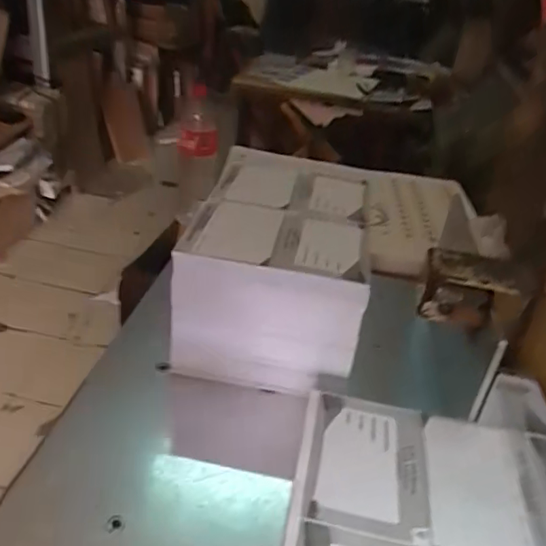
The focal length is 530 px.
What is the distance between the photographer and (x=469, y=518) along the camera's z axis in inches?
18.05

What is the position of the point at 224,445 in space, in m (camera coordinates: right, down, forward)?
(-0.063, 0.225, 0.693)

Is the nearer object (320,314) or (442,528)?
(442,528)

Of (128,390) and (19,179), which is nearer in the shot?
(128,390)

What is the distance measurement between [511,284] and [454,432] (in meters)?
0.17

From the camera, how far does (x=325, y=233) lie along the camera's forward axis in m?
0.65

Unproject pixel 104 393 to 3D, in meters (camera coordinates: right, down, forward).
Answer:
(-0.214, 0.153, 0.674)

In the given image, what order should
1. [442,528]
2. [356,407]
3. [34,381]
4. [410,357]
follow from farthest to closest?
[34,381] > [410,357] > [356,407] > [442,528]

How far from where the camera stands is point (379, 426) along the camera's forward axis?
1.773ft

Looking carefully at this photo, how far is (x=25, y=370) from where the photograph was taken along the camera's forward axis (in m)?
1.82

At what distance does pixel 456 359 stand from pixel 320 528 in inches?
15.48

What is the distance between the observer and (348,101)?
2245 millimetres

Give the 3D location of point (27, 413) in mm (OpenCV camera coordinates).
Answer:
(-767, 440, 1663)

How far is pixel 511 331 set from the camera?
56.4cm

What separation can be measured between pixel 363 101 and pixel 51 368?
164.4cm

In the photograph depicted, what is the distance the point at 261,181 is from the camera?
711 millimetres

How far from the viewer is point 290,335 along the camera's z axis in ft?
1.95

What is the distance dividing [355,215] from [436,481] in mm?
350

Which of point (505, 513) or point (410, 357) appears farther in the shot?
point (410, 357)

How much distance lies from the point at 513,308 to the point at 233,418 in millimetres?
357

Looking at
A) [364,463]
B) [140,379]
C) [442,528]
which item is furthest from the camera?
[140,379]

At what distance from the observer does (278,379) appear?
0.64 meters

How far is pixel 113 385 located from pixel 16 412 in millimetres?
1177
